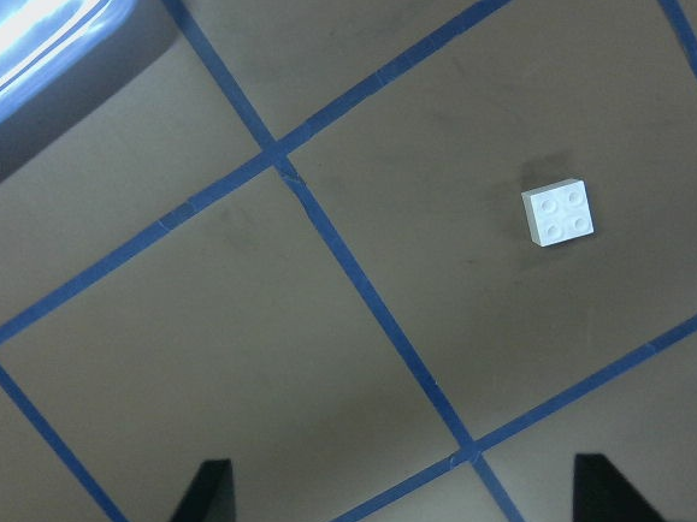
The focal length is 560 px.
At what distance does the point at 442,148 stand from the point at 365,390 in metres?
0.164

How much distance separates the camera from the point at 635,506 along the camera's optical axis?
115mm

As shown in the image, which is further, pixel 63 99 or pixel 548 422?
pixel 548 422

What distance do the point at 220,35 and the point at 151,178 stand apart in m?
0.095

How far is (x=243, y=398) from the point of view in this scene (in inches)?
14.81

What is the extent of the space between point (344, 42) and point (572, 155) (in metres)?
0.151

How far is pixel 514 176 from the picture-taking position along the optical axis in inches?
13.38

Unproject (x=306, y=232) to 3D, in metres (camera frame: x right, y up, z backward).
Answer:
(-0.026, 0.018, -0.352)

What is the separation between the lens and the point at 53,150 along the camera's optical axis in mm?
347

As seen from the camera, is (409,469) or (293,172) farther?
(409,469)

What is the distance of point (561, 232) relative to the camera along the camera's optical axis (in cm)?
32.6

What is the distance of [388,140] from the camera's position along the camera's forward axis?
338 mm

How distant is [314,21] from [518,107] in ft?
0.425

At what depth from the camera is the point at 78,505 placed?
1.305 ft

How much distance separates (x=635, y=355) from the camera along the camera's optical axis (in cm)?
36.0

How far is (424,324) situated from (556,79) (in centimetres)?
16.8

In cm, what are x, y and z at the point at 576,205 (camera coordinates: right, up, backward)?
(13.2, 3.2, -32.3)

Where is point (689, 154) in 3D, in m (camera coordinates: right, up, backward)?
(0.205, 0.064, -0.333)

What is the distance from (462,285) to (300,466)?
167 millimetres

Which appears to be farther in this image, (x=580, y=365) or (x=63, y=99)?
(x=580, y=365)

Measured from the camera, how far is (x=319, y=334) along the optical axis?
0.365 meters
